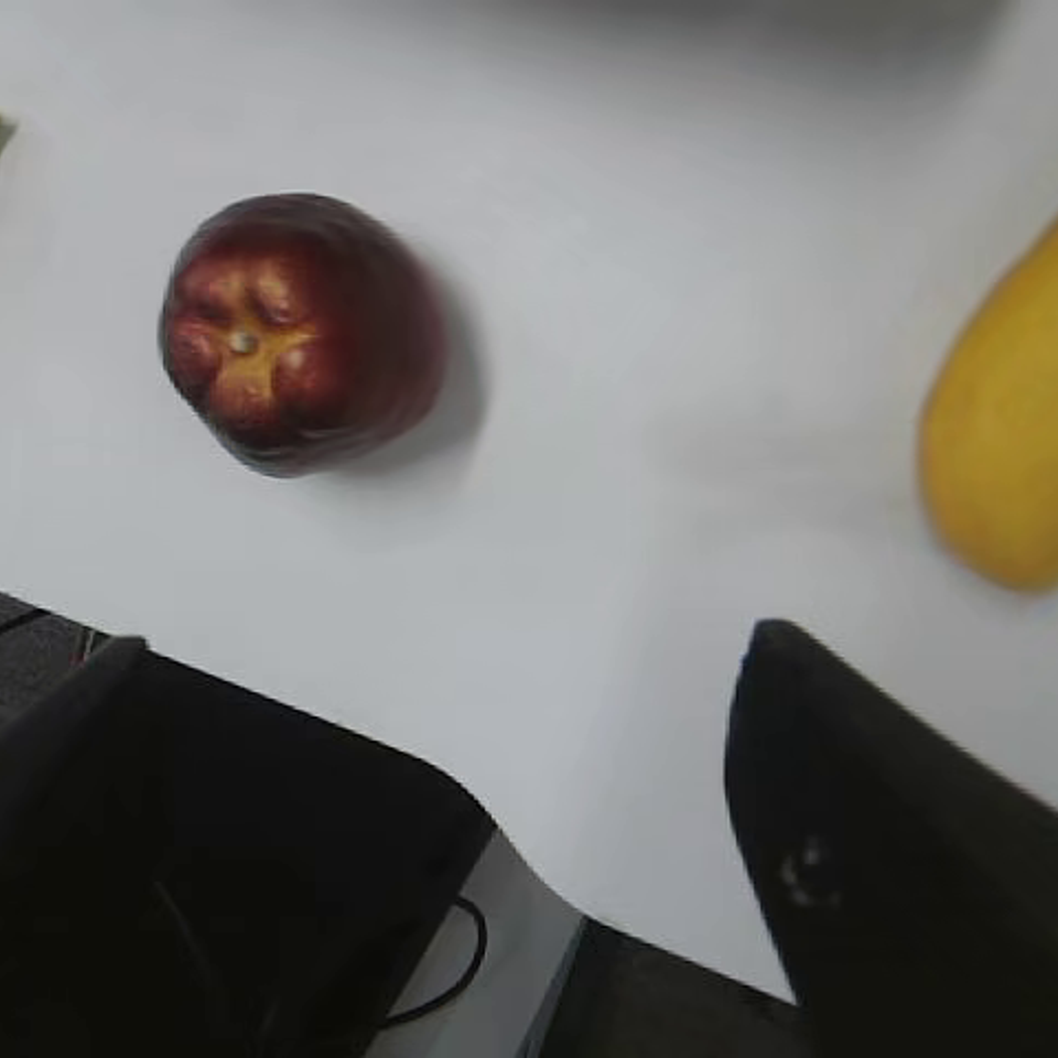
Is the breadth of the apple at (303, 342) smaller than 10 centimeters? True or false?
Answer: true
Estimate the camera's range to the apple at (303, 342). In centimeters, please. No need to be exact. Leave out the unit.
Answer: 25
